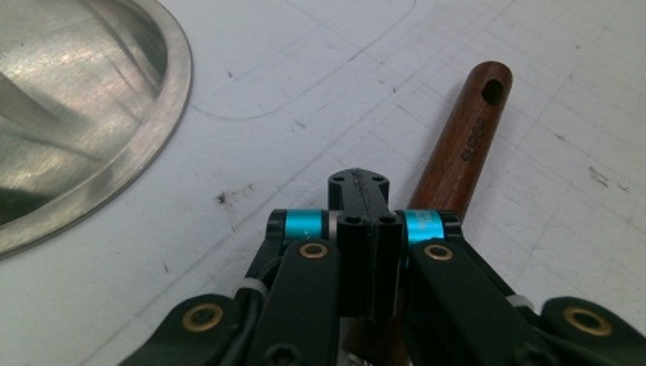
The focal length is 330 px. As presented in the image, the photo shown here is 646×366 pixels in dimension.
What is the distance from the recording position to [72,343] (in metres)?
0.09

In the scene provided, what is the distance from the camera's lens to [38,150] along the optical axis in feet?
0.36

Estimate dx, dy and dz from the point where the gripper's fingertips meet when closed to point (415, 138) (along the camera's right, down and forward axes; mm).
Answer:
(27, -26, 20)

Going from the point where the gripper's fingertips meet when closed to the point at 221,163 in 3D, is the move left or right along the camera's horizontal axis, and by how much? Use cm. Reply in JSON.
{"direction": "left", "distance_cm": 4.6}

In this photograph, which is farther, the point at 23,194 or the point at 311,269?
the point at 23,194

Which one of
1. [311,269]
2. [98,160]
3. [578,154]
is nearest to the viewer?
[311,269]

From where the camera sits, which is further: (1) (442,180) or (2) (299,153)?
(2) (299,153)

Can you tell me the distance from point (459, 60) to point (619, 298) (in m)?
0.12

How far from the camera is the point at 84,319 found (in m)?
0.09

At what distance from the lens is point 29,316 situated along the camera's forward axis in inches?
3.52

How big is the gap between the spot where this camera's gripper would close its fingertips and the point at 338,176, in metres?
0.02

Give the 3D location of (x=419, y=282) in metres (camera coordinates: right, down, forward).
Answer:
(0.019, 0.019, 0.064)

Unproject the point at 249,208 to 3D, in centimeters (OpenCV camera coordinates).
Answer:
(-2.5, 0.8, 11.1)

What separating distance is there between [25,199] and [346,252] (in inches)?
4.07

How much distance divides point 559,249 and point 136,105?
162mm

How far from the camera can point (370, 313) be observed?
74mm

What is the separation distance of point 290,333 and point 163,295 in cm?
6.4

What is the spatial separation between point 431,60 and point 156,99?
0.404 ft

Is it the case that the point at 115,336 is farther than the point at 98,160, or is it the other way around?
the point at 98,160

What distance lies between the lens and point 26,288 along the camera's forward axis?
0.304 ft

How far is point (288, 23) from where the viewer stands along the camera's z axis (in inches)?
6.30

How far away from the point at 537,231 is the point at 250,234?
3.97 inches

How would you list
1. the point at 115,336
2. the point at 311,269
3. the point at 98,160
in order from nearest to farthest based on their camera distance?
1. the point at 311,269
2. the point at 115,336
3. the point at 98,160

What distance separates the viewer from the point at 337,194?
3.53 inches

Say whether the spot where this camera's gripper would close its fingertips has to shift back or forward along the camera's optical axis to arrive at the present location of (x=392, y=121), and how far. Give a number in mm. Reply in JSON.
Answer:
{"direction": "forward", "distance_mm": 23}

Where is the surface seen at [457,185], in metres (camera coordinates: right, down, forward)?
(0.042, 0.001, 0.103)

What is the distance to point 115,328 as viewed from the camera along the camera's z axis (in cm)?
9.0
